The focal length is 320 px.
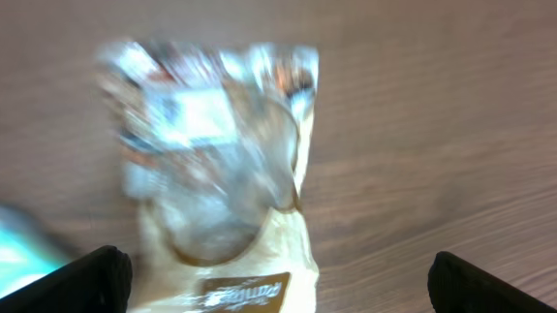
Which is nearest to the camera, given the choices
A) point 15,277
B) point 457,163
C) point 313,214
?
point 15,277

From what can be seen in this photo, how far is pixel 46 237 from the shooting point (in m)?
0.224

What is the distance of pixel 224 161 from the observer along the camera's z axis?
0.748 ft

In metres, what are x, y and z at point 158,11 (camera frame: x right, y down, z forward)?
(-0.093, -0.112, 0.240)

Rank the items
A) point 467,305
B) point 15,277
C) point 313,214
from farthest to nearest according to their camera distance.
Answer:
point 313,214, point 15,277, point 467,305

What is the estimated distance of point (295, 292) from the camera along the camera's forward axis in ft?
0.834

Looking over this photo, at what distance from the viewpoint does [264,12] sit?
0.264 metres

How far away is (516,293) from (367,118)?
9.41 inches

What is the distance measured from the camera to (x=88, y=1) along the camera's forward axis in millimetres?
226

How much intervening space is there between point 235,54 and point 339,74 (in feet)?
0.312

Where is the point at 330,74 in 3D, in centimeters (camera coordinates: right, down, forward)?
(4.7, -7.4, 28.3)

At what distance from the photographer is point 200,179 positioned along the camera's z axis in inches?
9.02

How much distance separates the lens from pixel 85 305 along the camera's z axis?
79mm

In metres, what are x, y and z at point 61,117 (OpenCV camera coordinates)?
(-0.157, -0.028, 0.224)

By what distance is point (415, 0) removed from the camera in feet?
1.005

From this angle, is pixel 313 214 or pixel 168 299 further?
pixel 313 214

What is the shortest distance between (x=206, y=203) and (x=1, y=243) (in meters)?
0.140

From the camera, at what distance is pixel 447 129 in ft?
1.061

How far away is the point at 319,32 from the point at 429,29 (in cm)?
12.1

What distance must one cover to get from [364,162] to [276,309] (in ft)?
0.492

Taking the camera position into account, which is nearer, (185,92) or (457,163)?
(185,92)

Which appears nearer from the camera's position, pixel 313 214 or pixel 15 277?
pixel 15 277

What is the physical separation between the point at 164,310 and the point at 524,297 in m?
0.215
